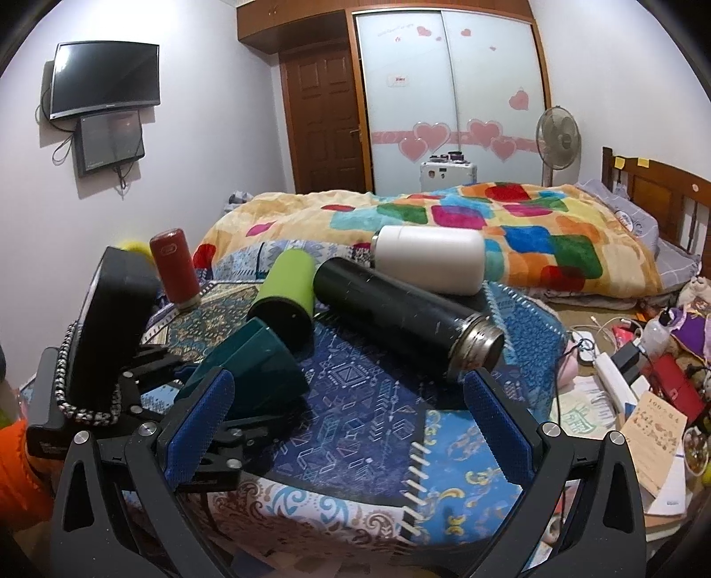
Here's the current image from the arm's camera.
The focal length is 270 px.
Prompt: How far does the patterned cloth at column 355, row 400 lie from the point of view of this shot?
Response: 20.9 centimeters.

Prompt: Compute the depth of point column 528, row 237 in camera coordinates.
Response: 61.5 centimeters.

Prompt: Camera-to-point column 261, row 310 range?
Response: 24.4 centimeters.

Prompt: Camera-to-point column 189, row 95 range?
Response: 124.4 centimeters.

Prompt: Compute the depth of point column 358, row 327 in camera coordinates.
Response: 26.5 centimeters.

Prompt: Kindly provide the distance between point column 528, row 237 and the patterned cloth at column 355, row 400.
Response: 67.4 centimeters.

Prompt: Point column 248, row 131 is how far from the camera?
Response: 199.4 centimeters.

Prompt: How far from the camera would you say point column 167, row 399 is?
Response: 21.4 centimeters.

